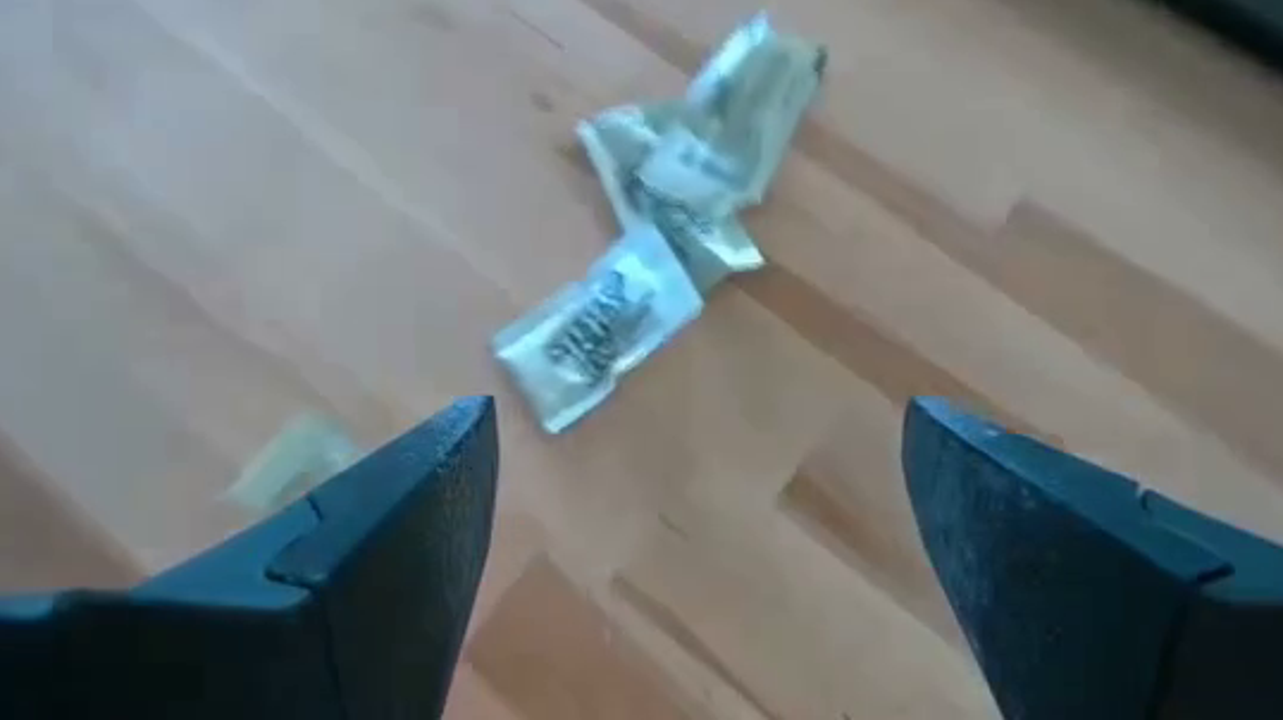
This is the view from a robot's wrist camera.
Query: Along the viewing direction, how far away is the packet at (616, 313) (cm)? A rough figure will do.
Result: 23 cm
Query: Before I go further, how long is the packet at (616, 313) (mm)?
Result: 61 mm
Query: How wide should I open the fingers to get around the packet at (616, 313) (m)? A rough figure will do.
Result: 0.03 m
